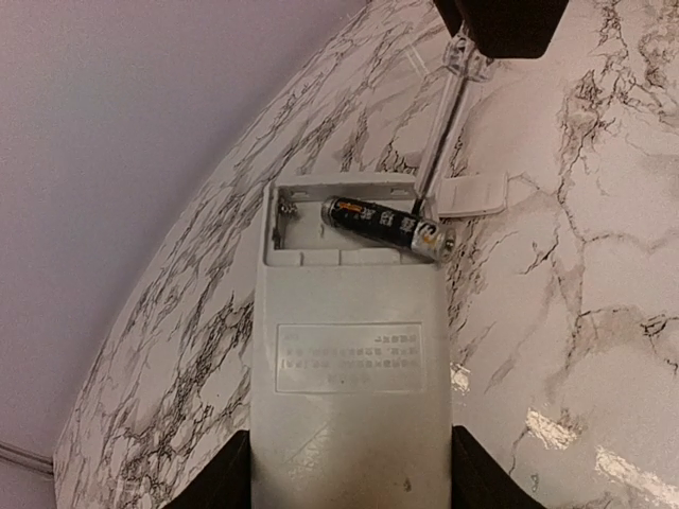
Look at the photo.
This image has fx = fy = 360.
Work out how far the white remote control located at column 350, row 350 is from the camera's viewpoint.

The white remote control located at column 350, row 350 is at a depth of 89 millimeters.

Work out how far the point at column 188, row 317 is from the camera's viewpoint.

The point at column 188, row 317 is at a depth of 350 millimeters.

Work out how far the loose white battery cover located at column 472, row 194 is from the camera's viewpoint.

The loose white battery cover located at column 472, row 194 is at a depth of 216 millimeters.

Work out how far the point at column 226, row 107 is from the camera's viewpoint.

The point at column 226, row 107 is at a depth of 548 millimeters.

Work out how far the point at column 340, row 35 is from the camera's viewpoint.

The point at column 340, row 35 is at a depth of 559 millimeters.

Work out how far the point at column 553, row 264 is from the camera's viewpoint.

The point at column 553, row 264 is at a depth of 164 millimeters.

